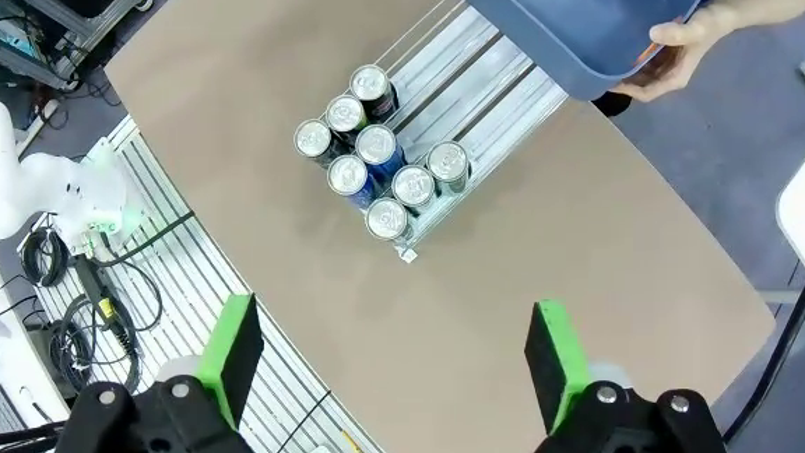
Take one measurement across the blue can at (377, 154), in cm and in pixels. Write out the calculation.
Real span: about 4.7 cm
Edge pixels: (366, 163), (396, 141)
Apparent span = sqrt((396 - 366)^2 + (163 - 141)^2) = 37 px
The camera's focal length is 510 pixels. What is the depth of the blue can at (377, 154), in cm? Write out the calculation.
Depth = focal length * real span / apparent span = 510 * 4.7 / 37 = 64.8 cm
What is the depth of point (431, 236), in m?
0.744
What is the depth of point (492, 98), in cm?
76.2
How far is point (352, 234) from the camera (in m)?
0.765
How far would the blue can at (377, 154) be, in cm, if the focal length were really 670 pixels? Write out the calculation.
Depth = focal length * real span / apparent span = 670 * 4.7 / 37 = 85.1 cm
